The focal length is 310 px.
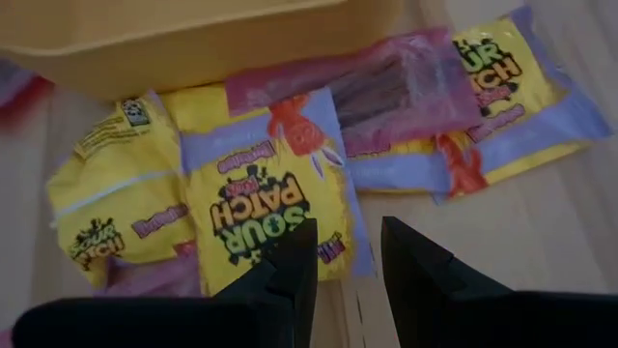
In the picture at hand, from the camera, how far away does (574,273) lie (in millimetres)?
130

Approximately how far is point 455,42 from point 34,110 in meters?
0.230

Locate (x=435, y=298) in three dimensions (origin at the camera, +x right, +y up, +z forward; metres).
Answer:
(0.025, -0.025, 0.063)

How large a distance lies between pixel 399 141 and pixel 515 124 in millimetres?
51

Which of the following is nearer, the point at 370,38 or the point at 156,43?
the point at 156,43

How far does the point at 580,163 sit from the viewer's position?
0.470ft

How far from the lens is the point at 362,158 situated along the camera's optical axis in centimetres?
13.9

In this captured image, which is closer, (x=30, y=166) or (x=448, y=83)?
(x=448, y=83)

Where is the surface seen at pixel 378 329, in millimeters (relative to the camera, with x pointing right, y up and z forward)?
(27, -63, 129)

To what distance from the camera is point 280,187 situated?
12.7 centimetres

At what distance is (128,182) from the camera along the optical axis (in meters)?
0.134

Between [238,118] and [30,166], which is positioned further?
[30,166]

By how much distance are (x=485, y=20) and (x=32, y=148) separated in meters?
0.256

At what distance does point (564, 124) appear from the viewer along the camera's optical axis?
0.445 feet

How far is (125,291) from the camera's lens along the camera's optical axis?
5.40 inches

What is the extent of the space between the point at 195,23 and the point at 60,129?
112mm

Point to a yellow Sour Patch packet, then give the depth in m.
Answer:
(266, 209), 0.125 m

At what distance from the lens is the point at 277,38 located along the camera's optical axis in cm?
13.4
